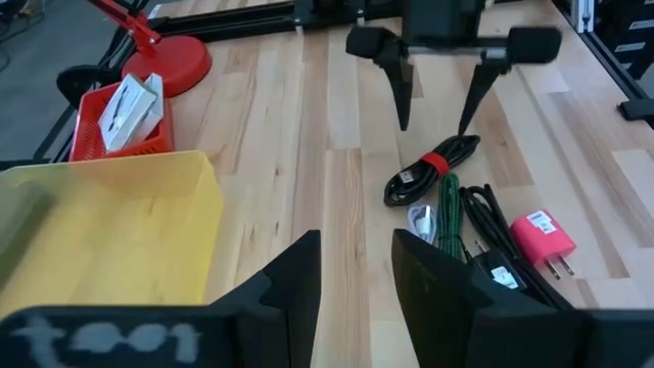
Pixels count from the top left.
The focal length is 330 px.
1. the camera and the point at (x=253, y=224) less than 9.3 inches apart?
No.
2. Tell me the distance from the viewpoint to the point at (x=549, y=144). (Unit: inches) Answer in a sentence.
The estimated depth of the point at (x=549, y=144) from the camera is 14.6 inches.
3. Is distance camera to the point at (x=467, y=109) smaller than 30 inches?
Yes.
